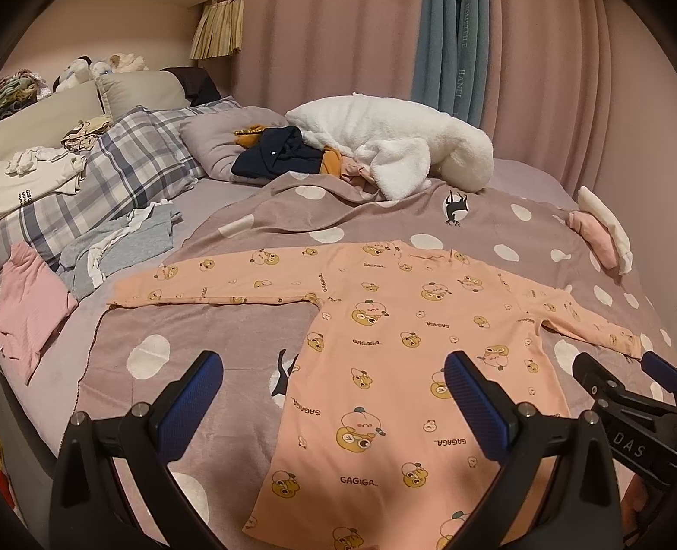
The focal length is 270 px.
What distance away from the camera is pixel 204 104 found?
87.1 centimetres

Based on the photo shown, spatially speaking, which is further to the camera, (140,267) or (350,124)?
(350,124)

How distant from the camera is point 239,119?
2.516ft

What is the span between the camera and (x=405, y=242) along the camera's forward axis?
49.4cm

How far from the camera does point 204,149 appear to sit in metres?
0.687

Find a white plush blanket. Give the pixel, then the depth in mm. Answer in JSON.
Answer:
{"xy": [392, 142], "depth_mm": 574}

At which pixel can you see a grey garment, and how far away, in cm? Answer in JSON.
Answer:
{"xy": [120, 246], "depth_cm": 40.1}

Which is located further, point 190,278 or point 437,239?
point 437,239

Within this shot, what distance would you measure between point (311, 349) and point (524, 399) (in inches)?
10.38

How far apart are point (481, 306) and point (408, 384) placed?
19.1 cm

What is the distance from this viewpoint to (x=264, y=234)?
478mm

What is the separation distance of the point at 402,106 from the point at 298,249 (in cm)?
47.2

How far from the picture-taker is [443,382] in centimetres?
25.4

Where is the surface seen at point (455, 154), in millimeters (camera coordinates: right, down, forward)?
(289, -298, 561)

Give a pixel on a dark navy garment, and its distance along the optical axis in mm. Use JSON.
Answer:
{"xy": [276, 157], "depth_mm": 650}

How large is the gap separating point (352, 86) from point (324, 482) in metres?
1.506

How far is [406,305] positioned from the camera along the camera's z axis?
359 mm

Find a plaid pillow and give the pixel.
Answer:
(120, 168)

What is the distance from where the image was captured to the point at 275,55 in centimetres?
105.1

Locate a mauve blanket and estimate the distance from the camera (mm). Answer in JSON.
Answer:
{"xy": [198, 323], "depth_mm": 301}

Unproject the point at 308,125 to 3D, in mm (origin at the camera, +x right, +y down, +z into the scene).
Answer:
(-85, -427, 667)

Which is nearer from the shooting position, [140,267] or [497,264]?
[140,267]

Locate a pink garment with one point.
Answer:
[25, 298]
